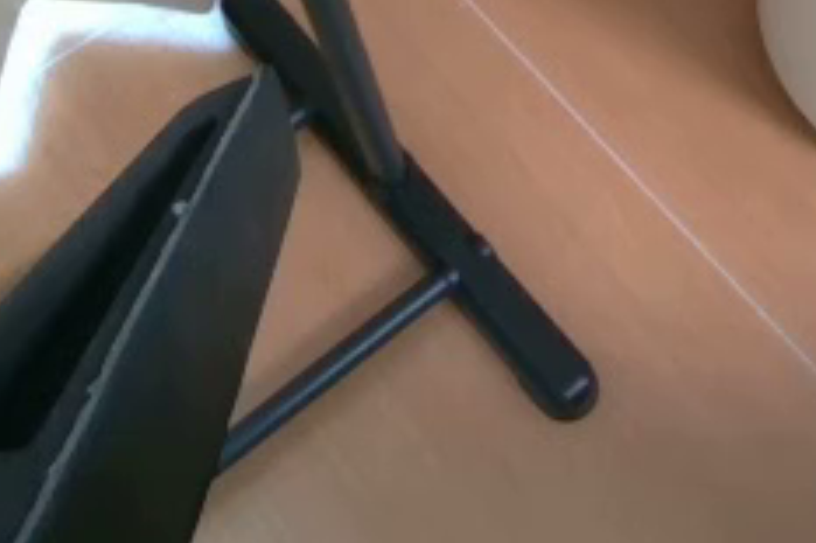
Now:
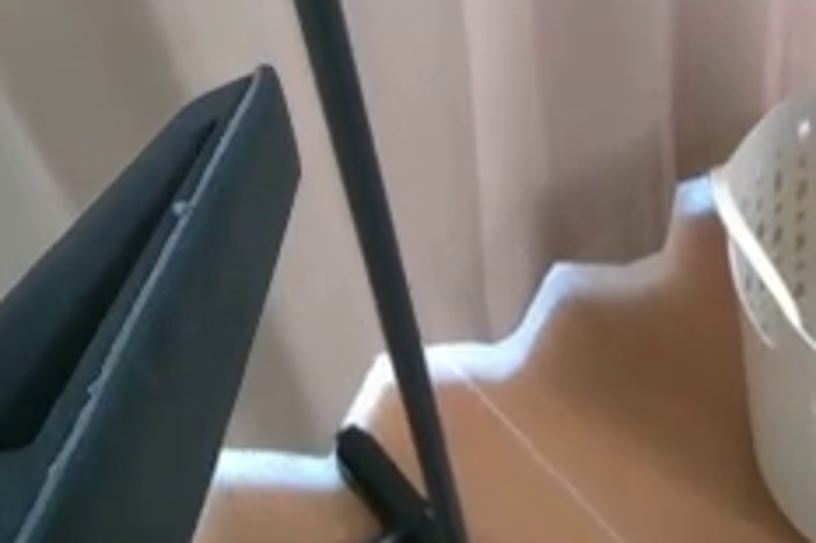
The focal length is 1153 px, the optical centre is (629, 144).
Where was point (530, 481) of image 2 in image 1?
[475, 49]
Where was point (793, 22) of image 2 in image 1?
out of view
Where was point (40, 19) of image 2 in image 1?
out of view
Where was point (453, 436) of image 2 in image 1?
out of view
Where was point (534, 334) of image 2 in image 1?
out of view
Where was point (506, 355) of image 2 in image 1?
out of view
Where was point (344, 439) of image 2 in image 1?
out of view
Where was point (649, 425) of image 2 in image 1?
out of view
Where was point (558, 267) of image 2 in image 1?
out of view
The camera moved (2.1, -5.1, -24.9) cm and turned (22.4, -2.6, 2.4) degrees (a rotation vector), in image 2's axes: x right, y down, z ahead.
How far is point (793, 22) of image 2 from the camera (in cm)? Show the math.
Match in image 1: out of view, so can't triangulate
Estimated depth ≈ 124.8 cm
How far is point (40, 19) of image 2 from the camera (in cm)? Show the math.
Match in image 1: out of view, so can't triangulate
Estimated depth ≈ 71.4 cm
